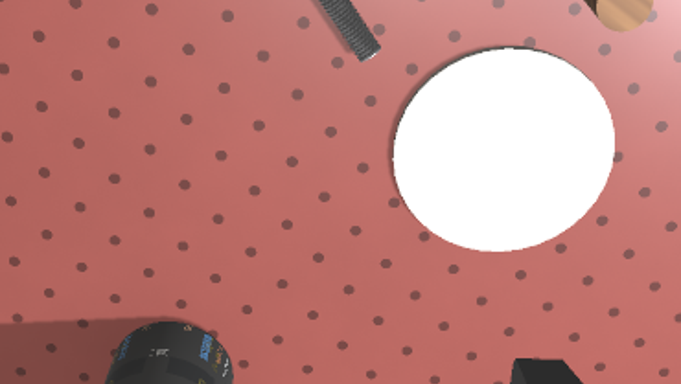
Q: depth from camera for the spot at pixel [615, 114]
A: 404 mm
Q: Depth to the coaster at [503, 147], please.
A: 405 mm
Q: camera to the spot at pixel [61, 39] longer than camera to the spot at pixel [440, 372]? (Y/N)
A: N
